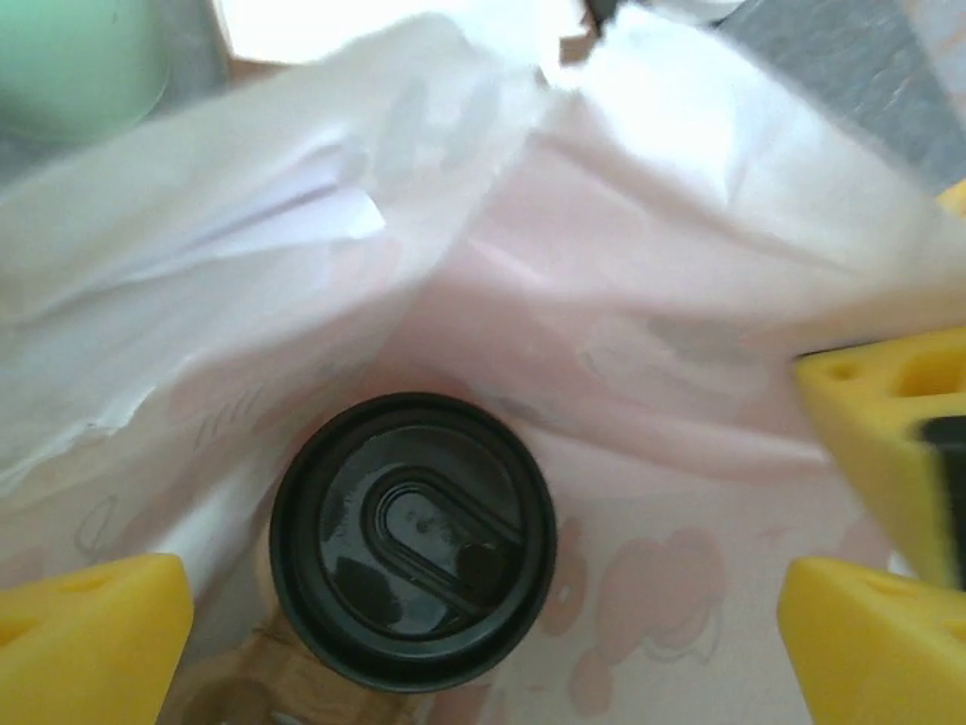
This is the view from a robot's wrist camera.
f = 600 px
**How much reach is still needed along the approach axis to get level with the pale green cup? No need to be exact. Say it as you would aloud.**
twenty-three centimetres

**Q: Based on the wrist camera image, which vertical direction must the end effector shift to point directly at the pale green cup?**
up

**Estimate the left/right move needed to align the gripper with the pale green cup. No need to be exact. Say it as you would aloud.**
eighteen centimetres left

